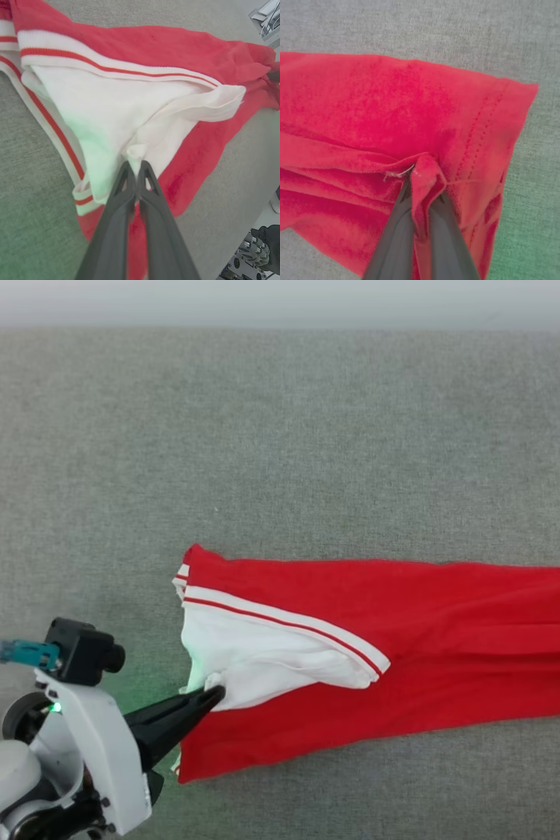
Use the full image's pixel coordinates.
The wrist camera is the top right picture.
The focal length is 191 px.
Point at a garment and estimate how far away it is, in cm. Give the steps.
Position in the image: (365, 117)
Opposite edges: (341, 264), (355, 55)
Size in the image = sqrt((355 - 341)**2 + (264 - 55)**2) = 209 px
Physical size ~ 11.8 cm
Distance = focal length * physical size / size in the image = 191 * 11.8 / 209 = 10.8 cm
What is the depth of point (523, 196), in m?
0.096
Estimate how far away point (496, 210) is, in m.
0.093
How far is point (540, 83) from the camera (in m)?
0.100
